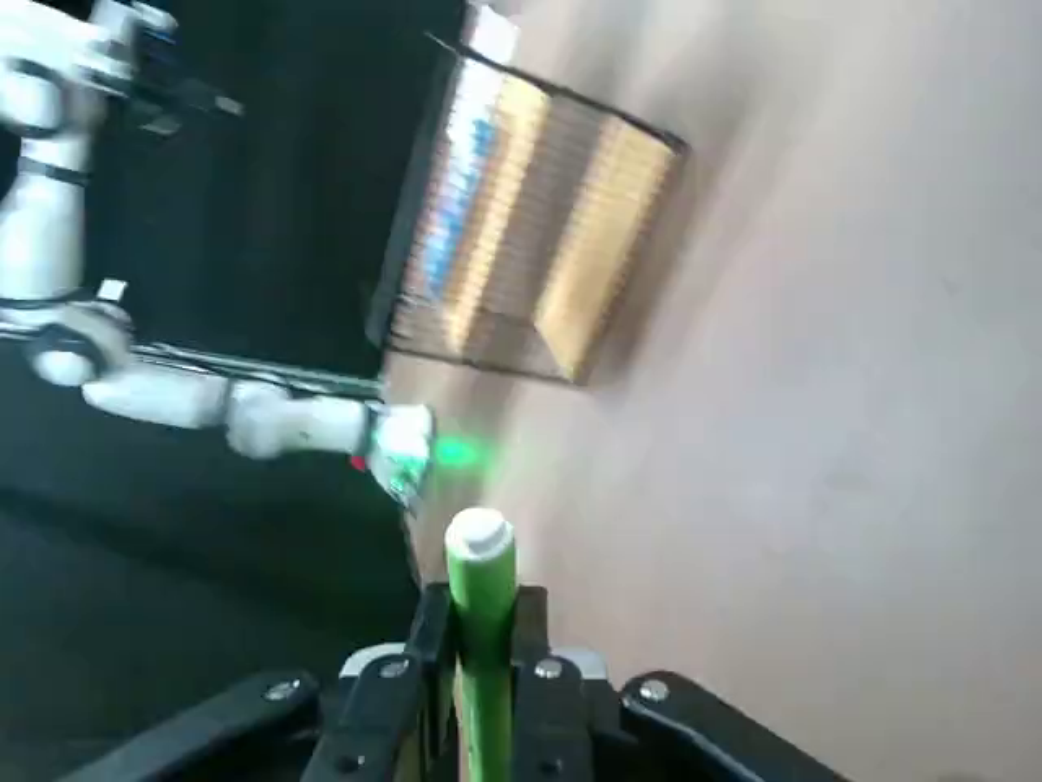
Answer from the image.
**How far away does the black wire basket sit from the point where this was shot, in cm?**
84.6

